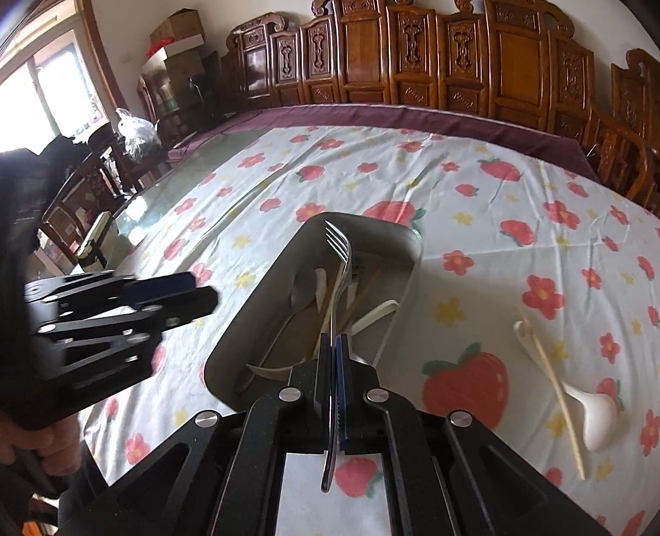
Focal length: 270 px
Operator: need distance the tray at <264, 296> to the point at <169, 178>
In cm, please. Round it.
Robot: That's roughly 65 cm.
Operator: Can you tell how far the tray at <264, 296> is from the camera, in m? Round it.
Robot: Roughly 0.24 m from the viewpoint.
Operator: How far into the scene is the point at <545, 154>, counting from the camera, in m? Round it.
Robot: I'd estimate 0.59 m.
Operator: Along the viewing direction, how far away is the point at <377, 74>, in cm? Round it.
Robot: Its depth is about 97 cm.
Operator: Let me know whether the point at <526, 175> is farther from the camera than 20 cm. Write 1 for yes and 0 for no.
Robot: 1
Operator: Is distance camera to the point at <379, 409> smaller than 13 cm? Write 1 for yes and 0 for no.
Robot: 1
